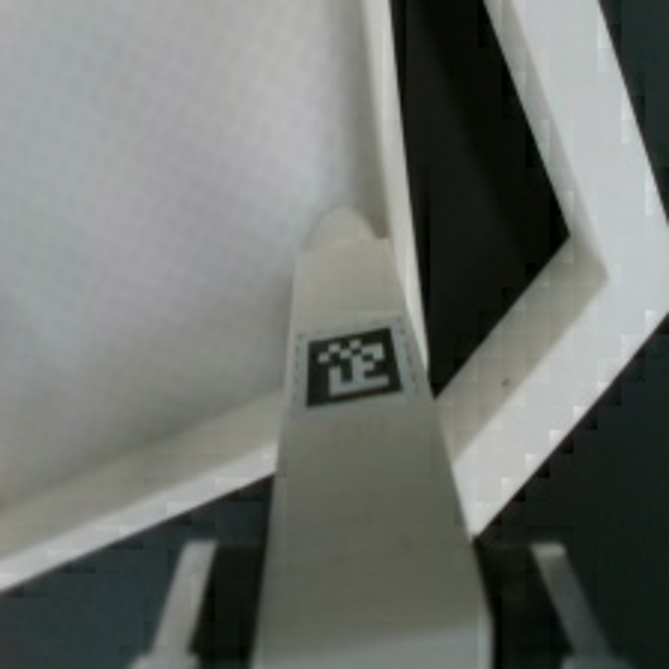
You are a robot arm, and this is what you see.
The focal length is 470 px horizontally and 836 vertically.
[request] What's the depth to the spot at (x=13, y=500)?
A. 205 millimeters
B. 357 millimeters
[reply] A.
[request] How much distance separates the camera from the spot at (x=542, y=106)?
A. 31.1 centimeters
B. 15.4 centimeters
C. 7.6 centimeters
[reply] B.
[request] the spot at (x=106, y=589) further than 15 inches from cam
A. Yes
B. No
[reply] B.
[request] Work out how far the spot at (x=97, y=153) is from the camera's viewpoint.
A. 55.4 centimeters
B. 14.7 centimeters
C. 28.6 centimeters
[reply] B.
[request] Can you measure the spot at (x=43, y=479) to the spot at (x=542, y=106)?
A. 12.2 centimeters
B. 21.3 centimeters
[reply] B.
